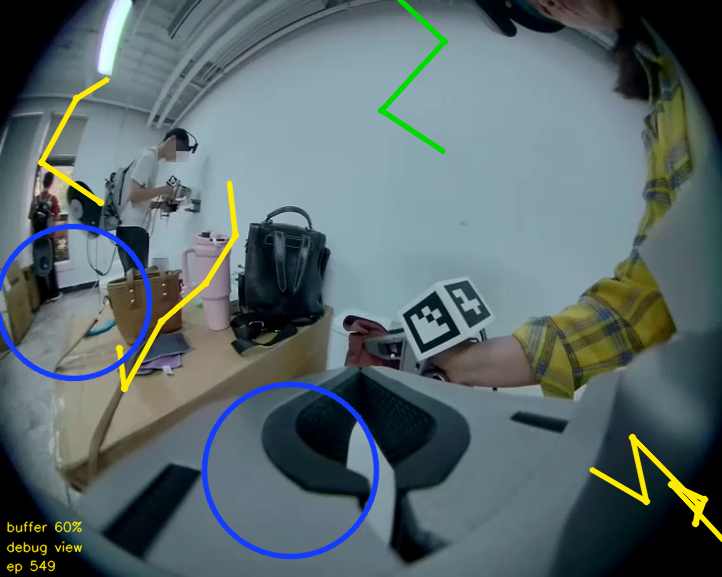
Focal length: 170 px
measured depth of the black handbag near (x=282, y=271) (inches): 16.7
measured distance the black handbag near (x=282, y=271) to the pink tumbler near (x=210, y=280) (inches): 7.6
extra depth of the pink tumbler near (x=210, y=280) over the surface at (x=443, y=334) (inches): 7.6
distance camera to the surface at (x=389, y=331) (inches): 12.1
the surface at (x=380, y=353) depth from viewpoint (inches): 9.9
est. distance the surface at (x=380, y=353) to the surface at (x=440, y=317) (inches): 4.9
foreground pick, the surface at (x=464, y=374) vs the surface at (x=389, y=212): surface at (x=464, y=374)
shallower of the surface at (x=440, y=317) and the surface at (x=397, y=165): surface at (x=440, y=317)
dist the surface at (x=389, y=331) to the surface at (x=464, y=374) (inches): 6.0
